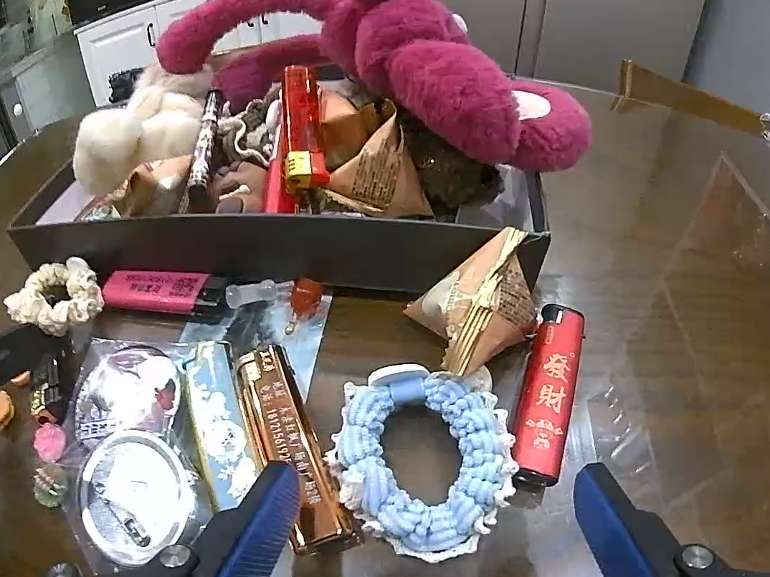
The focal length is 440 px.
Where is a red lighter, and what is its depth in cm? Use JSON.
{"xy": [548, 399], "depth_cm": 15.9}
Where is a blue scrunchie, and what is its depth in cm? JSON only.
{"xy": [426, 456], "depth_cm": 15.8}
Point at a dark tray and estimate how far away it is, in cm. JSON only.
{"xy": [272, 256], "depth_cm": 18.2}
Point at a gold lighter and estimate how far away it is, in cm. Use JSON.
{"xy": [293, 446], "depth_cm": 14.1}
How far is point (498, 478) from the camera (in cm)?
13.6
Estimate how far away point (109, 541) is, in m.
0.115
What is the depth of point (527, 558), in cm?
13.7
